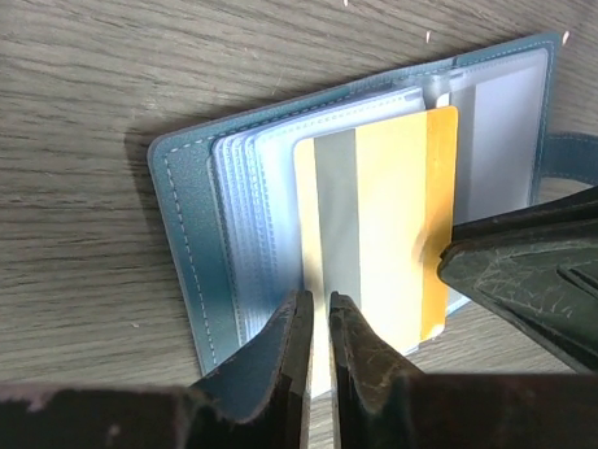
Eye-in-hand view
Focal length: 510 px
> Estimate the distance that separates point x=431, y=275 and point x=49, y=11. [inches] No need to be exact. Format: JSON
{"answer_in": 5}
> I want to know how far point x=410, y=11 is from the camera. [inches] No need to be exact. Format: JSON
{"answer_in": 6}
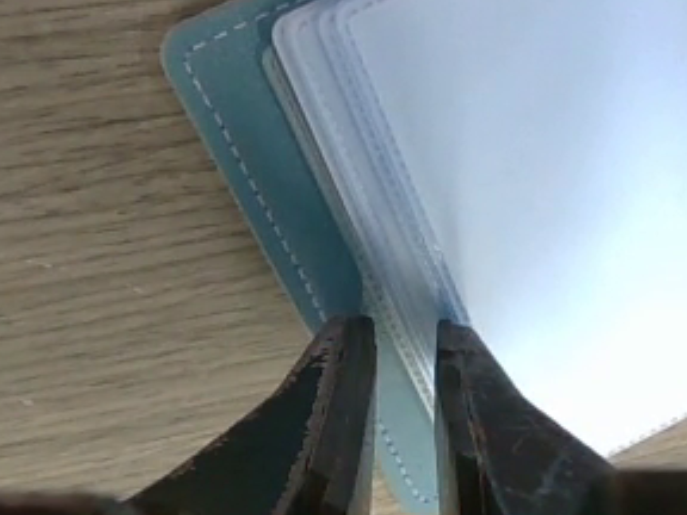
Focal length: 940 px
> Estimate the distance that separates point x=108, y=220 and point x=681, y=194. [inches] No need to be exact. Format: JSON
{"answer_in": 4}
> I want to know how far point x=108, y=220 is from the camera. [inches] No need to be exact. Format: JSON
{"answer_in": 6}
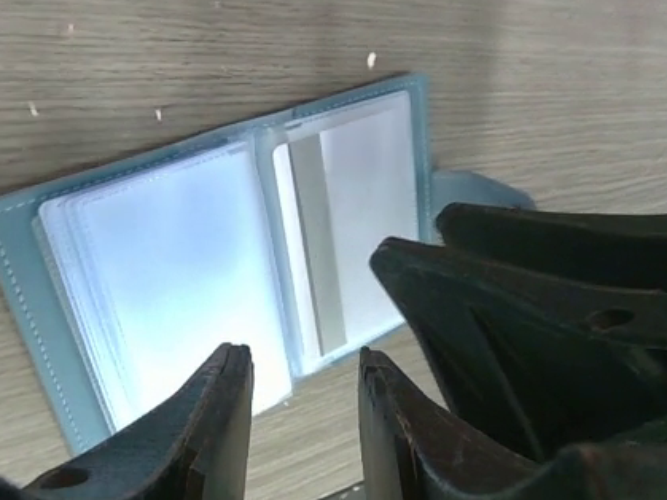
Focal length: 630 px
> Estimate the distance that separates point x=212, y=187 and point x=492, y=370. [inches] No need to be exact. Format: JSON
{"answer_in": 4}
> I want to know how far point x=204, y=34 is from the camera. [inches] No need to be exact. Format: JSON
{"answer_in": 7}
